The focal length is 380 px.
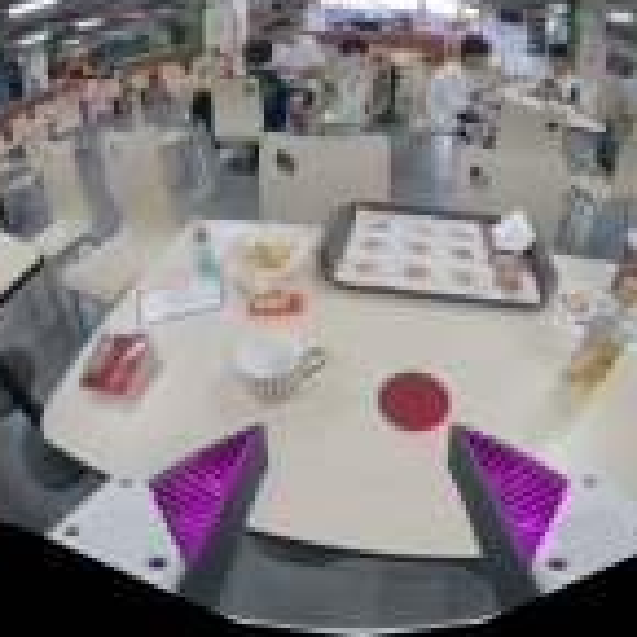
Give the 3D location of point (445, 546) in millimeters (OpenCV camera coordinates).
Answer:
(120, 235, 323)

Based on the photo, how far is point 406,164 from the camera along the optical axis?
3022 mm

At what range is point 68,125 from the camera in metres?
3.418

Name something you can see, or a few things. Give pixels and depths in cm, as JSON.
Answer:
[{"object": "white card", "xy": [177, 300], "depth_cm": 62.4}, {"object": "small bottle", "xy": [204, 256], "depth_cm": 65.5}]

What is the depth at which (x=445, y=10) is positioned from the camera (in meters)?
4.927

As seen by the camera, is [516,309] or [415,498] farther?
[516,309]

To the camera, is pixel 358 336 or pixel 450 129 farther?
pixel 450 129

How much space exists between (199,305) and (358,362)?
0.915ft

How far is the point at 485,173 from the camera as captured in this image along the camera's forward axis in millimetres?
866

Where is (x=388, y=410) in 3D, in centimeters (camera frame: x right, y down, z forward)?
(8.4, 11.4, 45.6)

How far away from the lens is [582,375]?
423 millimetres

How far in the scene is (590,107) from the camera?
3444mm

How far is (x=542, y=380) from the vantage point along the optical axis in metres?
0.466

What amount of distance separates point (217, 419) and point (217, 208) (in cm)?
242.1

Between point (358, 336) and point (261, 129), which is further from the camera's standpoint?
point (261, 129)

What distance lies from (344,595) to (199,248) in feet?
3.328

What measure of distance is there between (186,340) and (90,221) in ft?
4.463

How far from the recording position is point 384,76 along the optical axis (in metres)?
3.480
